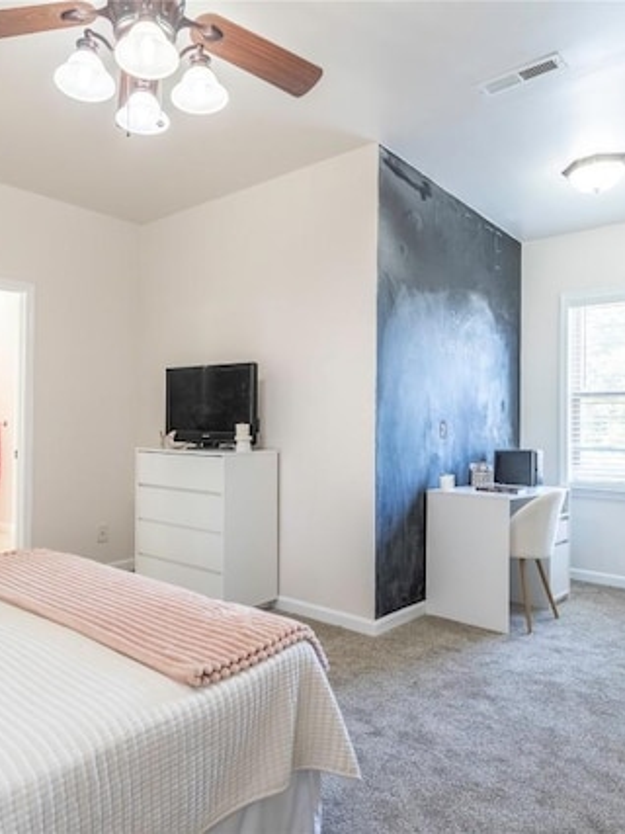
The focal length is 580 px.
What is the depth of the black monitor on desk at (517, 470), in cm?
391.8
